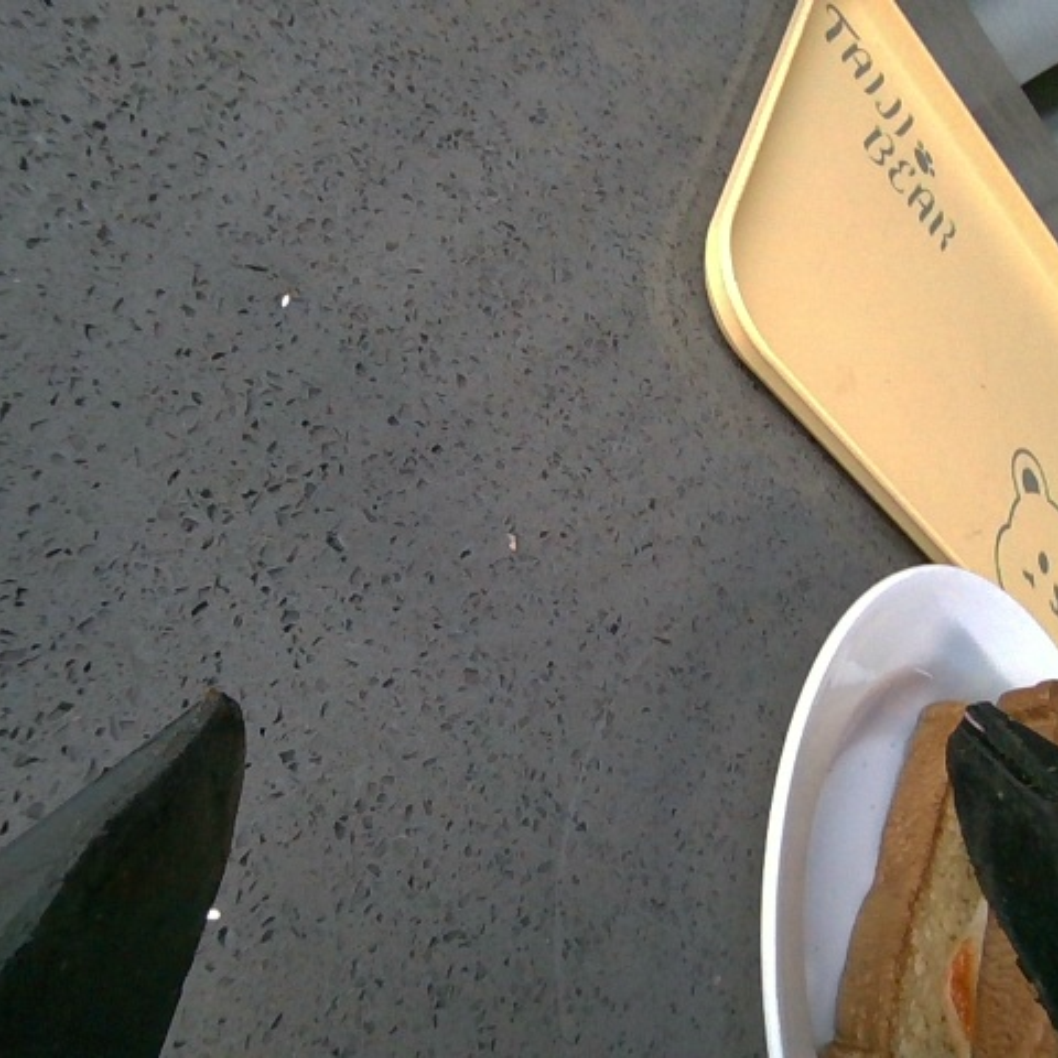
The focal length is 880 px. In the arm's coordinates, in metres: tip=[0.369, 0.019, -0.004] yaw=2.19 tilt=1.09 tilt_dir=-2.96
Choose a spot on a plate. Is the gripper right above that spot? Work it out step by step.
Plate: pixel (843, 796)
Going straight down, the gripper lands at: (277, 791)
Error right in the picture ≈ 0.164 m
Error up in the picture ≈ 0.013 m
Picture right, in the arm's axes = (cos(yaw), sin(yaw)) = (cos(2.19), sin(2.19)) = (-0.580, 0.814)
Picture up, in the arm's axes = (-sin(yaw), cos(yaw)) = (-0.814, -0.580)
Move = error right × picture right + error up × picture up = 0.164 × (-0.580, 0.814) + 0.013 × (-0.814, -0.580) = (-0.106, 0.126) m
Goal = tip + move = (0.369, 0.019) + (-0.106, 0.126) = (0.263, 0.145) m
Length of the move = √((-0.106)² + 0.126²) = 0.165 m
Lined up (within 0.02 m)? 0.165 ≥ 0.02, so no
